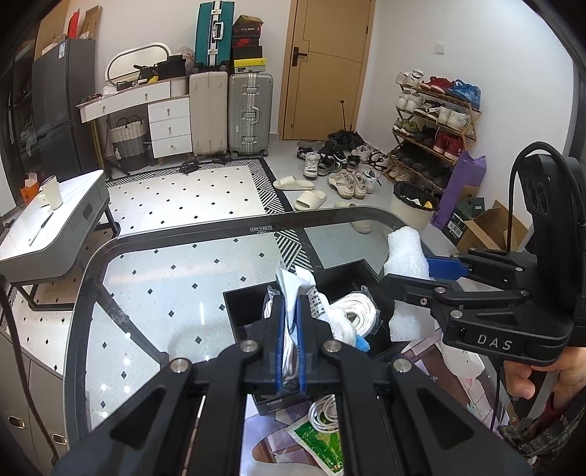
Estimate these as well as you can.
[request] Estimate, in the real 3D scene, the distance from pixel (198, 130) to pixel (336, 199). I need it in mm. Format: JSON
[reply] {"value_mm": 1195}
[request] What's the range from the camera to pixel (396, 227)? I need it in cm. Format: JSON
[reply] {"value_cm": 49.8}
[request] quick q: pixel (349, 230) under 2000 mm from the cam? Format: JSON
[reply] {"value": true}
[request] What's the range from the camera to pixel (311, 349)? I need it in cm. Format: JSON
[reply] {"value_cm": 7.6}
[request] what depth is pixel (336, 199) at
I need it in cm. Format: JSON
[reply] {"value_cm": 139.7}
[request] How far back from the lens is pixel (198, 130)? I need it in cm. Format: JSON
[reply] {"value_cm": 151.4}
